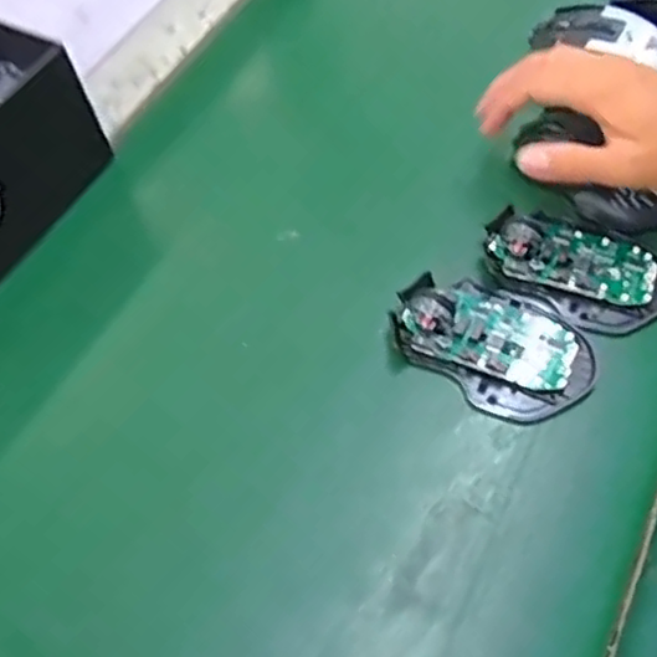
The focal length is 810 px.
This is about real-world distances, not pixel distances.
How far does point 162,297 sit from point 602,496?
35.7 cm

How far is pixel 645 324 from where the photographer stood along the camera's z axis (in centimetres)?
45.0

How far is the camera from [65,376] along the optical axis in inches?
22.73

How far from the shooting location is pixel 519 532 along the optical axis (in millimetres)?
393

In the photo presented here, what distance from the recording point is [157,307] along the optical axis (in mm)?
617

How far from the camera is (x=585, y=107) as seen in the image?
44.3 centimetres

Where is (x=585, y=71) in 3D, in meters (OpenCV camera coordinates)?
(0.147, -0.146, 0.440)

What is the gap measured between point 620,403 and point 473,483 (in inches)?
3.74

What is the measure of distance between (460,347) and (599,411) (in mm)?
84

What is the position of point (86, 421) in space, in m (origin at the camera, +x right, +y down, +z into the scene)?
(-0.156, 0.063, 0.572)

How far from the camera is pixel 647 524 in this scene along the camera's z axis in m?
0.394

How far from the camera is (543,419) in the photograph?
0.425 meters

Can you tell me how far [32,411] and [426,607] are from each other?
11.92 inches

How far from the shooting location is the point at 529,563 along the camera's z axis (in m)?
0.388

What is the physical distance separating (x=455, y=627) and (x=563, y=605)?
58 millimetres

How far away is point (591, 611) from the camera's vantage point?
0.386 m

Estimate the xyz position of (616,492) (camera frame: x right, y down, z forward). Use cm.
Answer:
(15.1, 8.6, 40.3)
